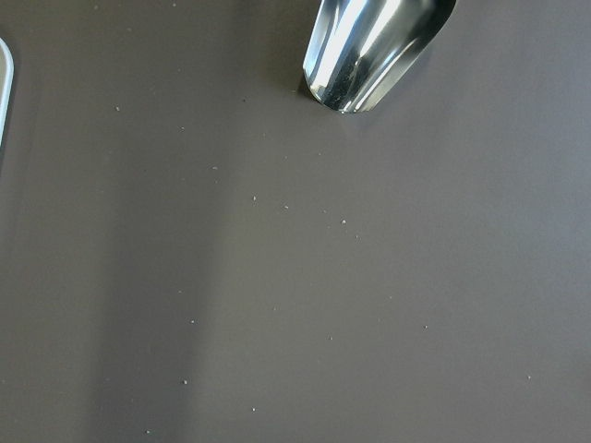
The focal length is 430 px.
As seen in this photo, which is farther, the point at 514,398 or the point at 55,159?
the point at 514,398

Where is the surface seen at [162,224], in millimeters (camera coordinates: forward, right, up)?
(371, -117, -4)

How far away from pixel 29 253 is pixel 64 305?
5.5 cm

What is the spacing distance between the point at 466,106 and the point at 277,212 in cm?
18.9

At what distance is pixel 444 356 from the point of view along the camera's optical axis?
1.273 ft

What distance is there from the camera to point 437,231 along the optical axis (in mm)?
379

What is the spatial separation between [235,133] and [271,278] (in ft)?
0.427

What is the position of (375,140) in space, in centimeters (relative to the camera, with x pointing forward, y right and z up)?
(37.2, 6.8, 6.9)

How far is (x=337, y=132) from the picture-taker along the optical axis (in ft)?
1.215

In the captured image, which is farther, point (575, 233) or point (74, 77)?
point (575, 233)

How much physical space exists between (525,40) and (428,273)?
0.220 meters

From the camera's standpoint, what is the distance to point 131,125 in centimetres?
36.4

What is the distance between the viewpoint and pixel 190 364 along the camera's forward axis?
381 millimetres

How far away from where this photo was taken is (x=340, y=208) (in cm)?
37.5

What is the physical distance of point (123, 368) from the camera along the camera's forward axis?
37.9 cm

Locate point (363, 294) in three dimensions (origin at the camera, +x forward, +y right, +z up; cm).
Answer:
(38.2, 6.0, -6.7)

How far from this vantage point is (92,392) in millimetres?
380

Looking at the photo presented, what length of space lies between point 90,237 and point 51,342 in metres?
0.101

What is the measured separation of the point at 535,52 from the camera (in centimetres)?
37.0

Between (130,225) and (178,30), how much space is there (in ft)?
0.560
